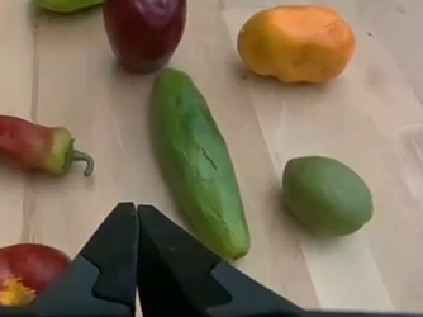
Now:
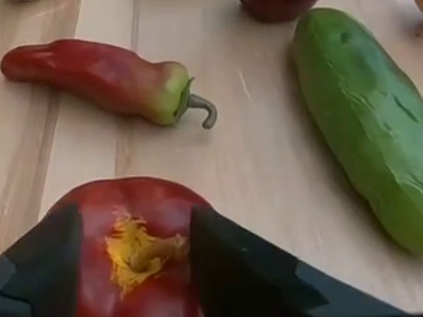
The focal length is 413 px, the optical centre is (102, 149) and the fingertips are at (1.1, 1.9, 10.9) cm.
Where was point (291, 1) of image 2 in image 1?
[150, 60]
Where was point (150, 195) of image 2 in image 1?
[26, 260]
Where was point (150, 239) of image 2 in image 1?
[26, 289]
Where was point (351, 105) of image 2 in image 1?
[178, 157]
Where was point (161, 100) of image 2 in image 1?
[50, 161]
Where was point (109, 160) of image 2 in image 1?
[19, 207]
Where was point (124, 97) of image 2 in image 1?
[24, 160]
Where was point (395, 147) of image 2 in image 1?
[202, 188]
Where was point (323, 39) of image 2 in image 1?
[165, 101]
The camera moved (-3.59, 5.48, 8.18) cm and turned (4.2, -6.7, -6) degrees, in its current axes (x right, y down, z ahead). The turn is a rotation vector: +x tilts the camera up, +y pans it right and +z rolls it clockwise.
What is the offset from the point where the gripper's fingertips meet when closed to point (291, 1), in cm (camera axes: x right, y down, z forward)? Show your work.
Match in image 1: (150, 60)
Lens distortion: small
Corrected for the turn = (150, 60) rotated by (-4.2, 6.7, 6) degrees = (206, 98)
Disparity in y = 98 - 1 = 97 px
Pixels from centre = 98 - 149 = -51 px
Depth = (focal length * move down - pixels from centre * move ahead) / disparity = (413 * 5.48 - (-51) * 8.18) / 97 = (2263.24 - (-417.18)) / 97 = 2680.42 / 97 = 27.6 cm
Right of the camera: about 12.8 cm
Down from the camera: about -10.0 cm
Offset = (right, down, depth) - fingertips = (12.8, -10.0, 27.6) - (1.1, 1.9, 10.9) = (11.7, -11.9, 16.7) cm
Would closing now pinch that exact spot? no
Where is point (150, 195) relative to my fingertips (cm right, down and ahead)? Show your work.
Match in image 1: (26, 260)
Lens distortion: small
Corrected for the turn = (26, 260) rotated by (-4.2, 6.7, 6) degrees = (61, 285)
Disparity in y = 285 - 195 = 90 px
Pixels from centre = 285 - 149 = 136 px
Depth = (focal length * move down - pixels from centre * move ahead) / disparity = (413 * 5.48 - 136 * 8.18) / 90 = (2263.24 - 1112.48) / 90 = 1150.76 / 90 = 12.8 cm
Right of the camera = (x - centre x) * depth / focal length = (150 - 102) * 12.8 / 413 = 1.5 cm
Down from the camera = (y - centre y) * depth / focal length = (195 - 149) * 12.8 / 413 = 1.4 cm
Offset = (right, down, depth) - fingertips = (1.5, 1.4, 12.8) - (1.1, 1.9, 10.9) = (0.4, -0.5, 1.9) cm
Would closing now pinch that exact spot? no
